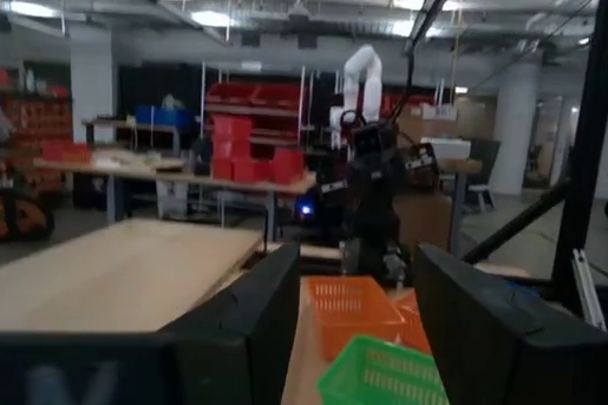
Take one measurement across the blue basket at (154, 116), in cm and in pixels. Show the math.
Physical size ≈ 65.1 cm
Opposite edges: (136, 114), (194, 121)
Size in the image = √((194 - 136)² + (121 - 114)²) = 58 px
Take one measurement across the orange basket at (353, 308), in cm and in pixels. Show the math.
Physical size ≈ 12.6 cm
Opposite edges: (315, 319), (392, 304)
Size in the image = √((392 - 315)² + (319 - 304)²) = 78 px
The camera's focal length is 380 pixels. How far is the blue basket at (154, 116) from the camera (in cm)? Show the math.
Depth = focal length · physical size / size in the image = 380 · 65.1 / 58 = 426.5 cm
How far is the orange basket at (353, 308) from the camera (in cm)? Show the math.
Depth = focal length · physical size / size in the image = 380 · 12.6 / 78 = 61.4 cm
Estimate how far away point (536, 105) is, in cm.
490.2
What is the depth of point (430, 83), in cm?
496.4
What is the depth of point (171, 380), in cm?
3.5
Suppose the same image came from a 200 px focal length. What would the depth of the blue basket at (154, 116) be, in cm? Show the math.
Depth = focal length · physical size / size in the image = 200 · 65.1 / 58 = 224.5 cm
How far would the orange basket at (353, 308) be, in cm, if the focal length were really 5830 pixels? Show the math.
Depth = focal length · physical size / size in the image = 5830 · 12.6 / 78 = 941.8 cm
